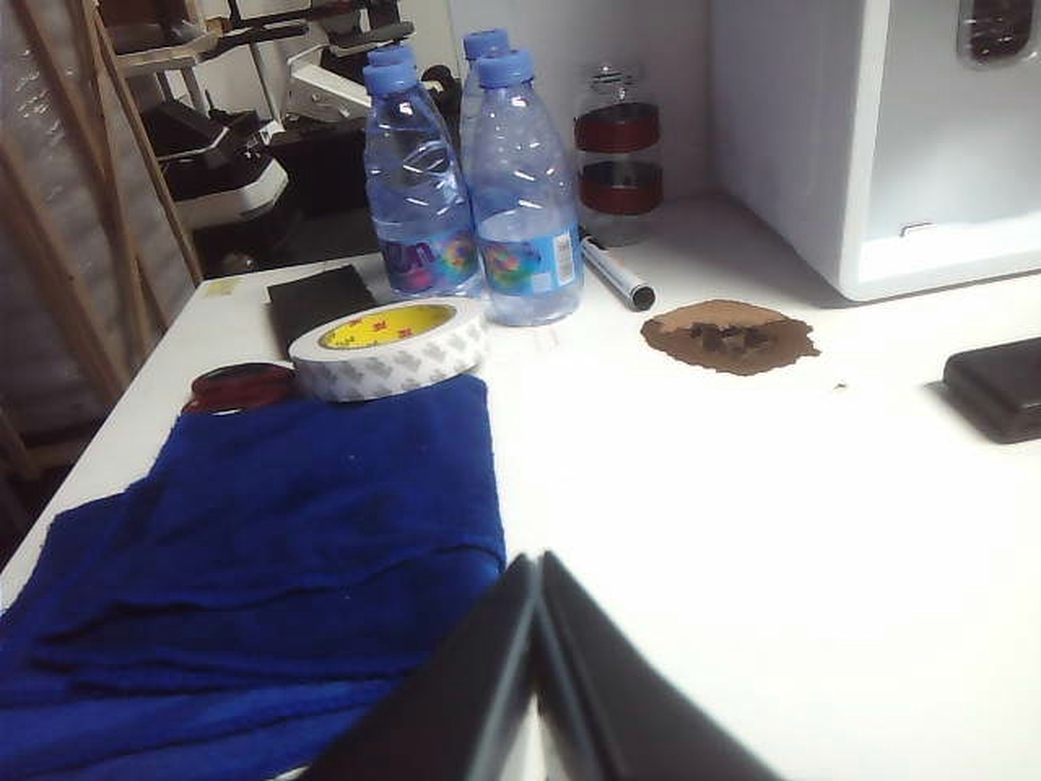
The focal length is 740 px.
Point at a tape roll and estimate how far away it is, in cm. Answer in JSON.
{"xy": [384, 350], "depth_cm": 39.6}
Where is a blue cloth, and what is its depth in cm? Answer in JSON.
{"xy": [160, 594], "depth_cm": 28.5}
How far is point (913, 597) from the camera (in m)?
0.27
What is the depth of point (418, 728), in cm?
6.6
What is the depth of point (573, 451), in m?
0.38
